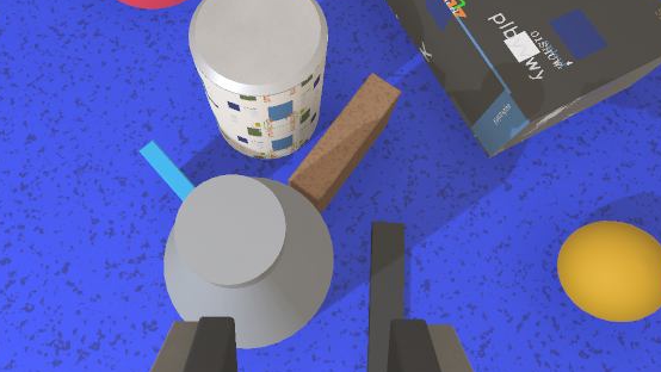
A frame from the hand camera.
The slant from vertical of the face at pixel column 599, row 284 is 40 degrees.
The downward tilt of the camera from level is 74 degrees.
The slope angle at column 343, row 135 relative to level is 0 degrees.
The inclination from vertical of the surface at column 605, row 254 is 53 degrees.
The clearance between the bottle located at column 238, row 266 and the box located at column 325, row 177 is 2.0 centimetres.
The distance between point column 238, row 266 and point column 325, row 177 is 16.2 centimetres.
